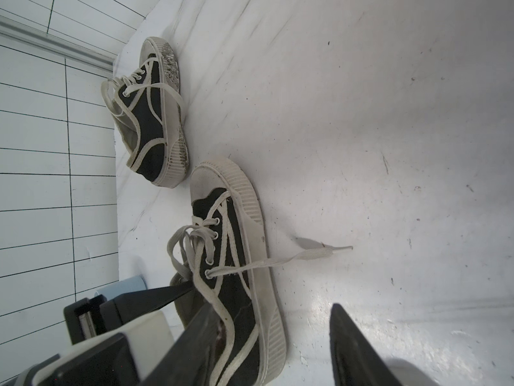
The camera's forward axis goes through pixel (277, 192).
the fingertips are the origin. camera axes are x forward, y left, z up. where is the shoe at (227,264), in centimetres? [12.6, 4.5, -1.8]
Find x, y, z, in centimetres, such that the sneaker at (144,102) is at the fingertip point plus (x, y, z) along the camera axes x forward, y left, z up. [23.0, 19.2, 17.7]
